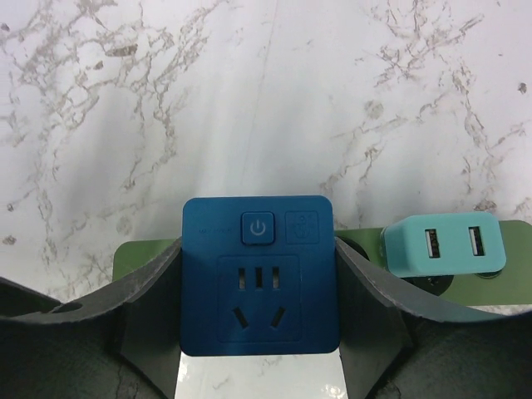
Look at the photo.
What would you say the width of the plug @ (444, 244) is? 2.8 cm
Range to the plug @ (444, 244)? 14.9 cm
